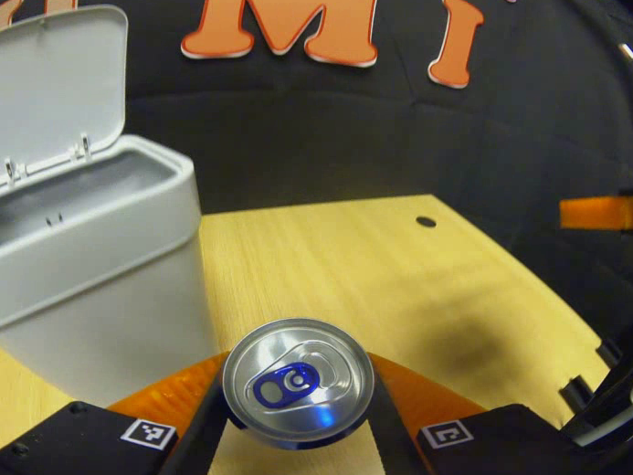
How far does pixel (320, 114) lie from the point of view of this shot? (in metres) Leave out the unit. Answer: 0.562
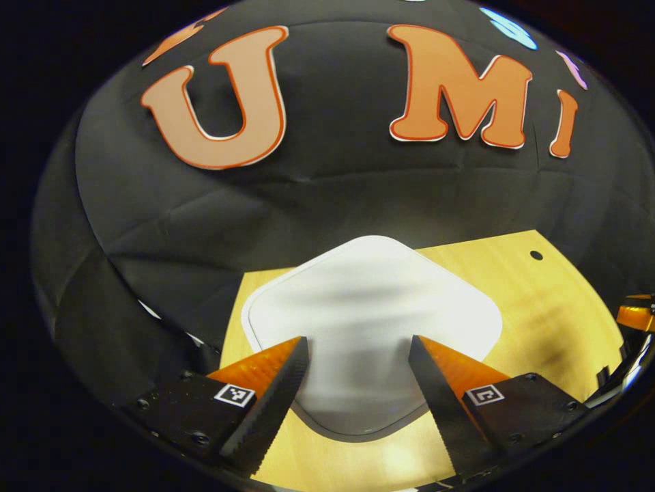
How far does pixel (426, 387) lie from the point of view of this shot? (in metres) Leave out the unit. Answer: 0.089
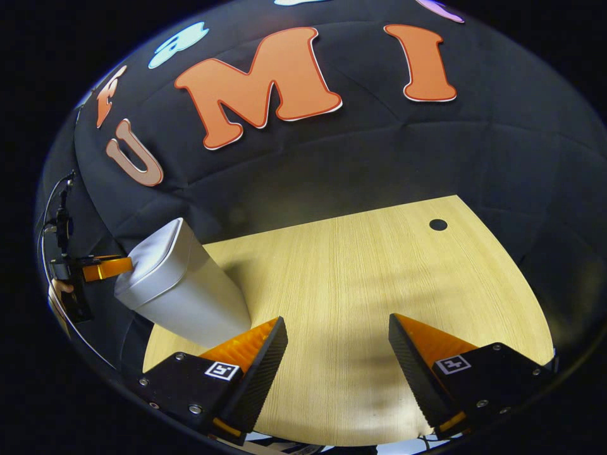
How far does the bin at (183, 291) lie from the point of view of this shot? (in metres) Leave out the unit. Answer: 0.297
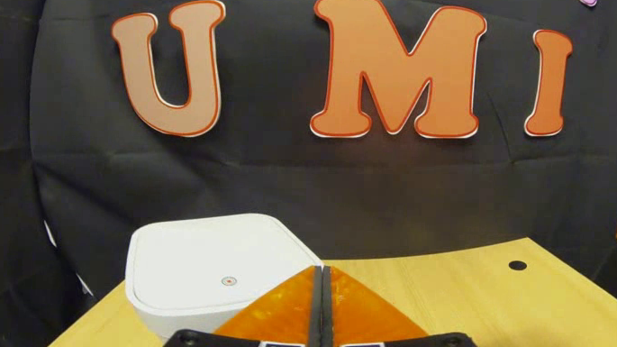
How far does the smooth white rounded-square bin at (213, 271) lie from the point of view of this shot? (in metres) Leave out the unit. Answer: 0.298
